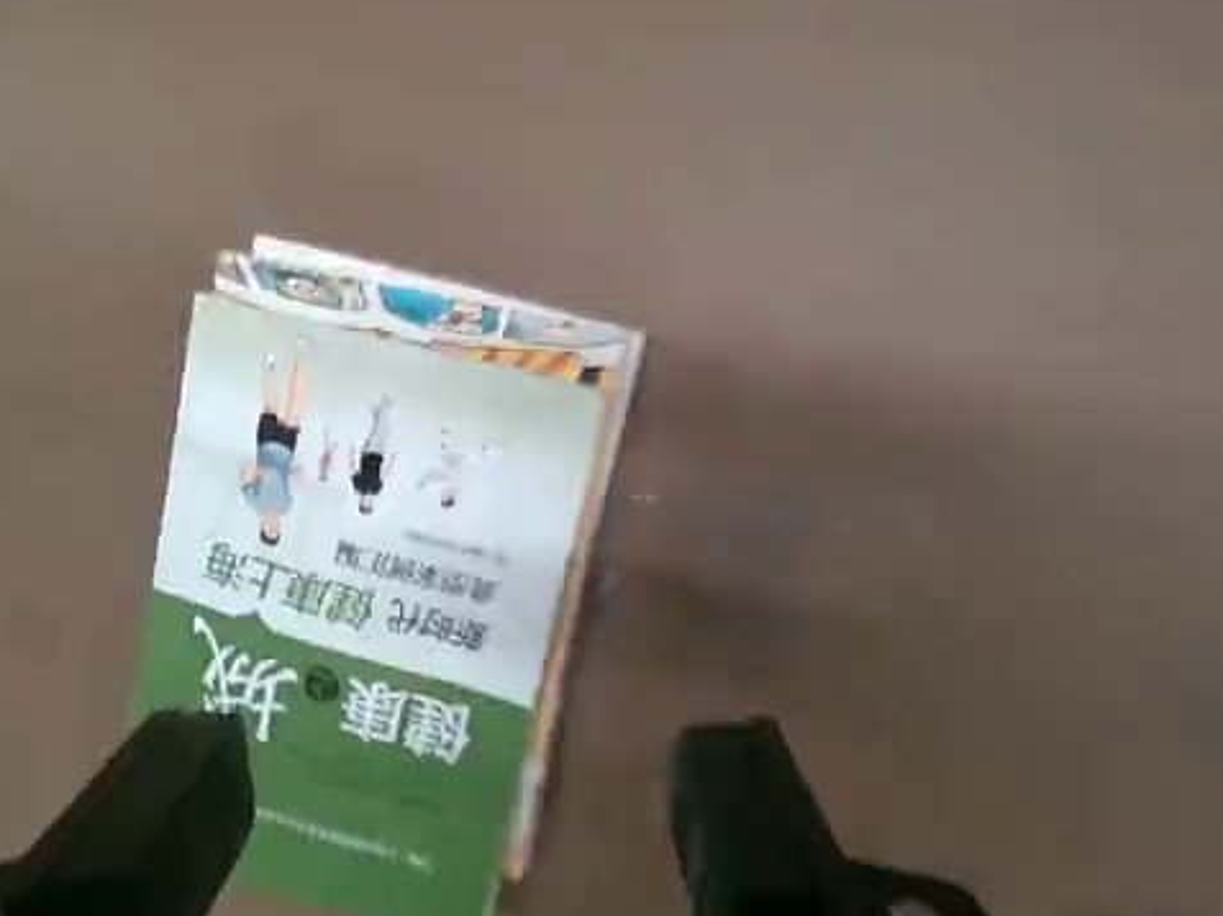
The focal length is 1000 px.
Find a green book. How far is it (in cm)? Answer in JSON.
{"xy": [396, 450], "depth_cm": 39.9}
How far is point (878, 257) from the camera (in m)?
0.37
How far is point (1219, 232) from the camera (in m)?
0.34
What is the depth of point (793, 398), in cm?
38.4
